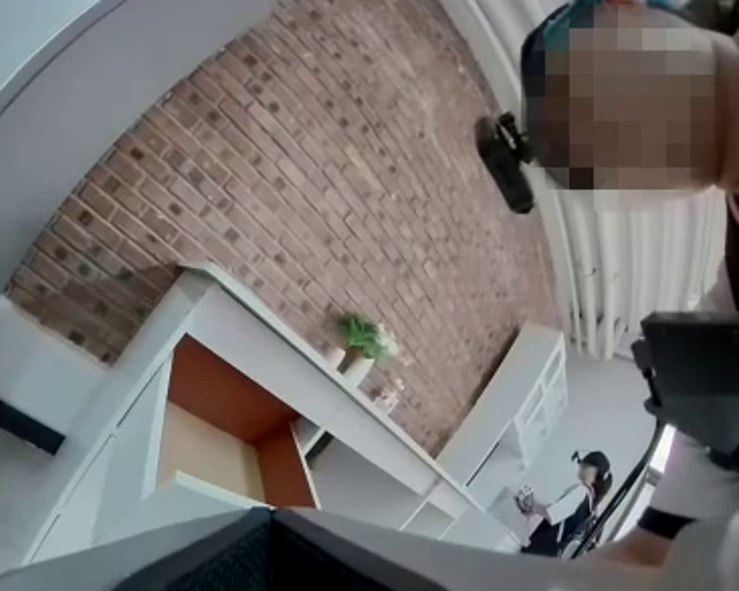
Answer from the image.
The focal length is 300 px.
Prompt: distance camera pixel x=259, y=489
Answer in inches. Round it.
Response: 18

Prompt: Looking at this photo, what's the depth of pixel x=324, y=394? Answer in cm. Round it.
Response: 51

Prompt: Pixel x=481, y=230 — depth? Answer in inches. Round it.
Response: 70

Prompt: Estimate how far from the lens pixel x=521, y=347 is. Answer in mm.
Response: 2090

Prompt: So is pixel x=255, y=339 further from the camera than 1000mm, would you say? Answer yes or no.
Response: No

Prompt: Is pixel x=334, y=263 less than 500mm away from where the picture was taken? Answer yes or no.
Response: No

